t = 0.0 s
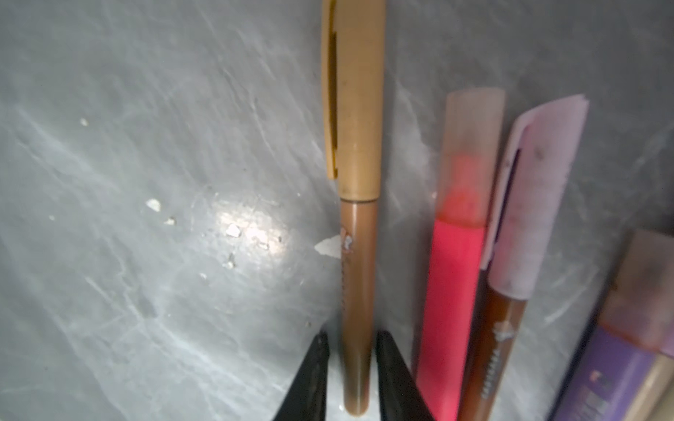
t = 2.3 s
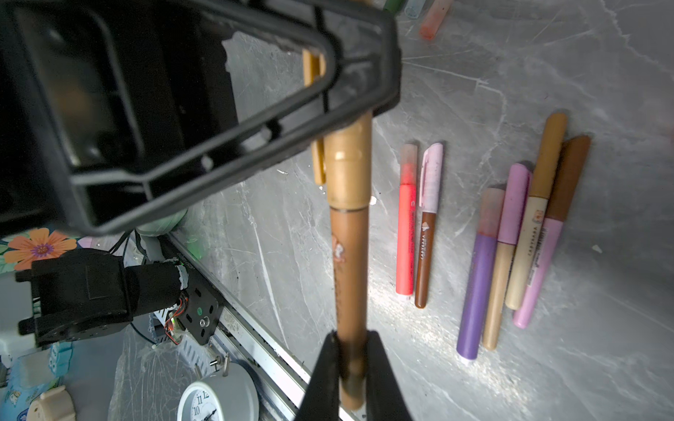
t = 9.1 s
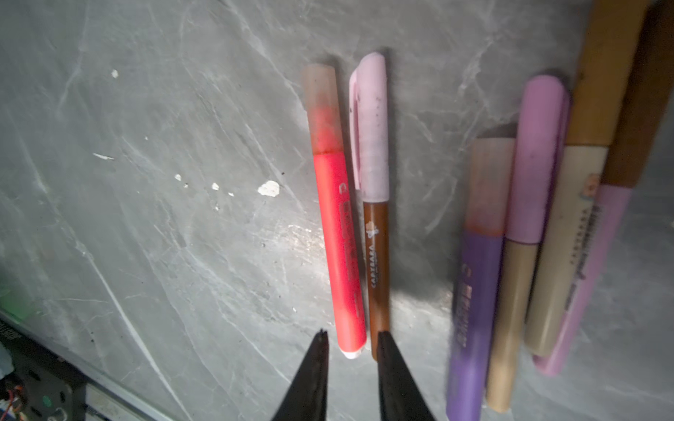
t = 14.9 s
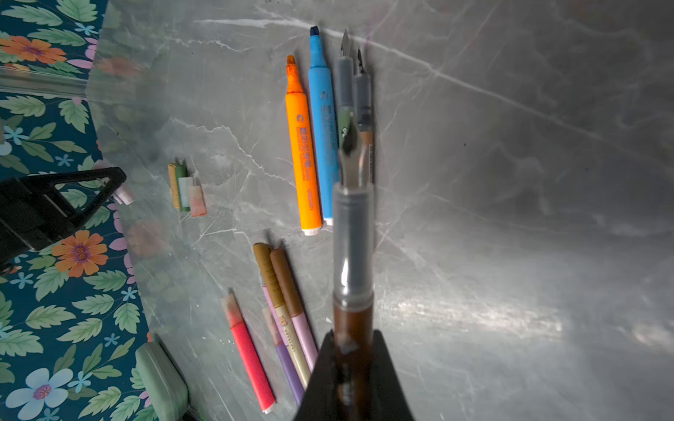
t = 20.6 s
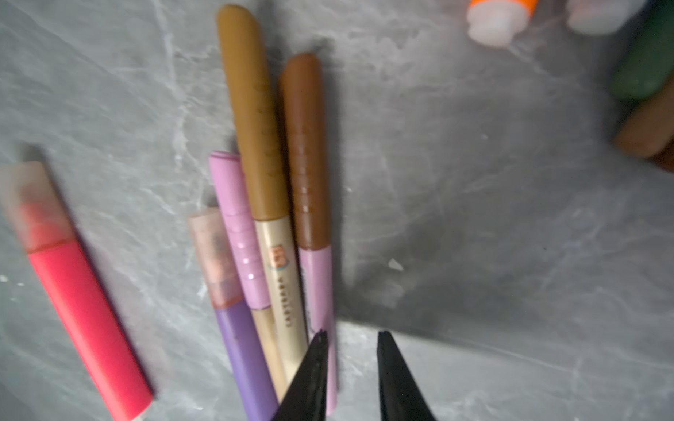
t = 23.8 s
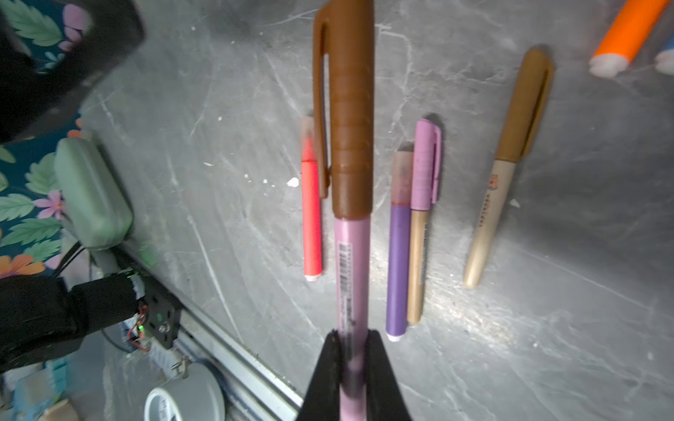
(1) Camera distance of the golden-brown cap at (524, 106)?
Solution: ~5.3 inches.
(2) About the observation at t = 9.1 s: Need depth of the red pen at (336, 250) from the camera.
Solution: ~4.7 inches.
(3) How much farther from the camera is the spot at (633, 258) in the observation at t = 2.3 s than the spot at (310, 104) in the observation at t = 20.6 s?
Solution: 3.2 inches.
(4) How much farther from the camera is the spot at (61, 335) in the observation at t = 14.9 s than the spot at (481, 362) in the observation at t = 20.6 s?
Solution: 19.9 inches.
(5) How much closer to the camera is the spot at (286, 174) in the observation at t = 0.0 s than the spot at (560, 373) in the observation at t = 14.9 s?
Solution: 1.3 inches.
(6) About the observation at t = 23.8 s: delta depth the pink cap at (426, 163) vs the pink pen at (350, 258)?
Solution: ~3.3 inches.
